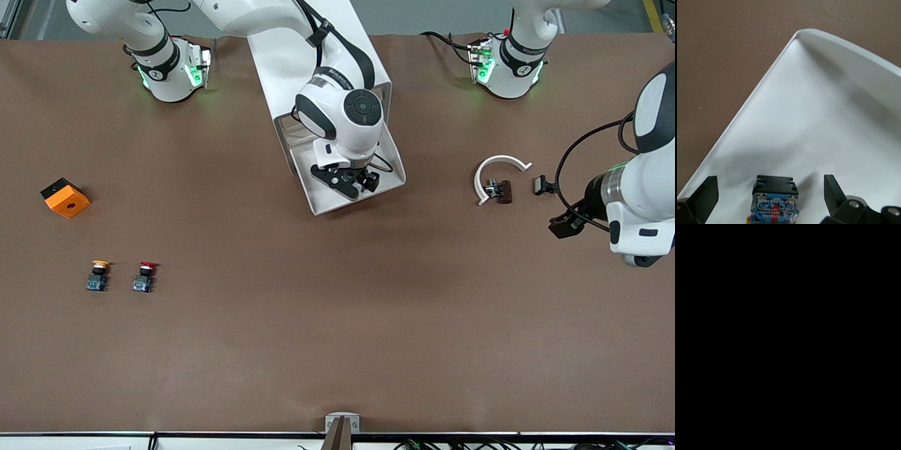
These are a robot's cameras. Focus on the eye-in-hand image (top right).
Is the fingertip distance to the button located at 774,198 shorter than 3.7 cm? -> Yes.
